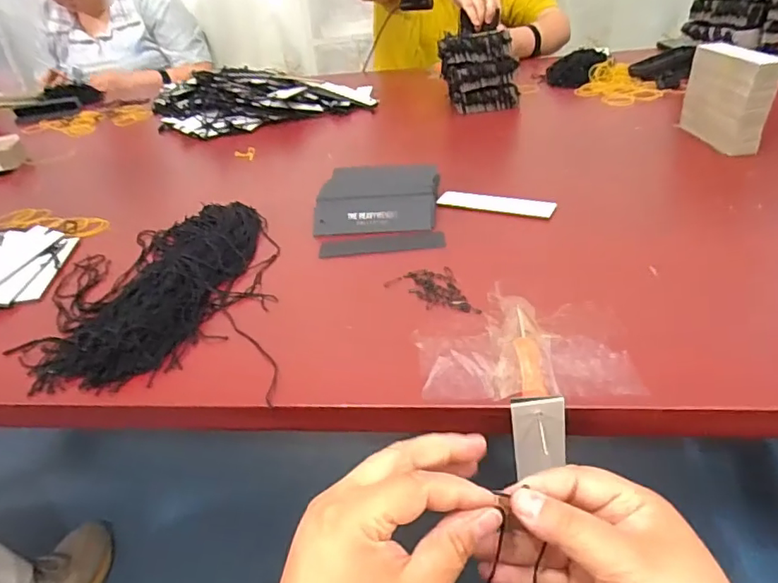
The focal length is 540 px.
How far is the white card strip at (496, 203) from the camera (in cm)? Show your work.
Opposite edges: (439, 197), (554, 211)
Actual size ~ 12.8 cm
Size in pixels = sqrt((554 - 439)**2 + (211 - 197)**2) = 116 px
Depth = focal length * actual size / size in pixels = 540 * 12.8 / 116 = 59.6 cm
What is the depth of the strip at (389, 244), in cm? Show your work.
Opposite edges: (319, 250), (444, 237)
Actual size ~ 12.9 cm
Size in pixels = sqrt((444 - 319)**2 + (250 - 237)**2) = 126 px
Depth = focal length * actual size / size in pixels = 540 * 12.9 / 126 = 55.3 cm
